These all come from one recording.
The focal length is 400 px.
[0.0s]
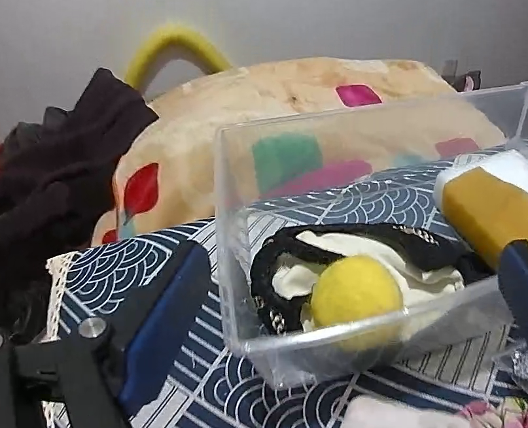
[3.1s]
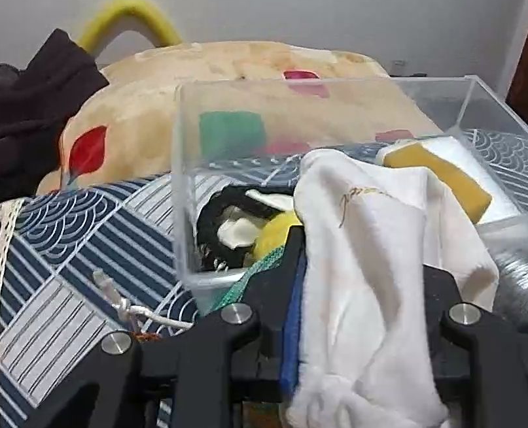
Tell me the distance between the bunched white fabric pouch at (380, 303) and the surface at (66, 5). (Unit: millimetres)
1591mm
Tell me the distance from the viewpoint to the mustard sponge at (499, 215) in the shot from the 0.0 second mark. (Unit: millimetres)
194mm
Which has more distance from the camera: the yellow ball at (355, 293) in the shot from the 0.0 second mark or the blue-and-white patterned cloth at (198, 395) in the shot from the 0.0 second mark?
the blue-and-white patterned cloth
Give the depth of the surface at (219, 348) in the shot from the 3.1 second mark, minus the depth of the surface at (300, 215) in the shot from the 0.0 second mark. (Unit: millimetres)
-225mm
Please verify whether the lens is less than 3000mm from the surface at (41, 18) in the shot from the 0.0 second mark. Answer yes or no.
yes
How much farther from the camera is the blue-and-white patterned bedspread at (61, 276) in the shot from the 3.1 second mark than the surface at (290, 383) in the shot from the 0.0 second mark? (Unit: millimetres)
37mm
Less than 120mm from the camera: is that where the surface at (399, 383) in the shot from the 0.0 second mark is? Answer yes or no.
no
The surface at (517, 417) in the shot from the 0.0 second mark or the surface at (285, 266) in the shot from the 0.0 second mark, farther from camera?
the surface at (285, 266) in the shot from the 0.0 second mark
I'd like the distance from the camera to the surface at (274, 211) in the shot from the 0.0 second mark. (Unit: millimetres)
309mm
